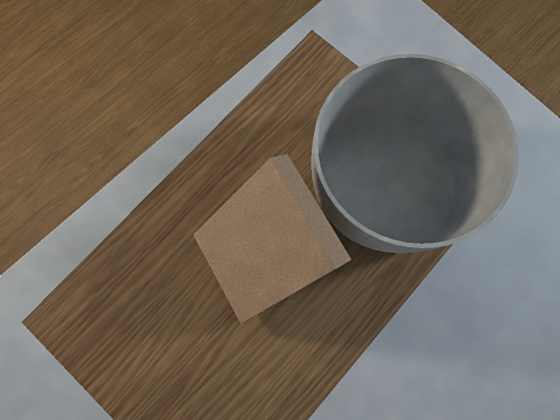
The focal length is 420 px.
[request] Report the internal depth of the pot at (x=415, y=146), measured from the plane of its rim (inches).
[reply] about 5.4 inches
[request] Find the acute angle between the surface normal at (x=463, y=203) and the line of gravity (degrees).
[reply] about 80°
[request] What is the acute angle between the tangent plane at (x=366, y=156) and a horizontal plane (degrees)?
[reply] about 0°
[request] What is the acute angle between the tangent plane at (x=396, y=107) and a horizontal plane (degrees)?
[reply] about 79°
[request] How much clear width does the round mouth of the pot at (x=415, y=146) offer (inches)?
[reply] about 8.9 inches
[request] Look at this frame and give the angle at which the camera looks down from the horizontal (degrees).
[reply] about 78°
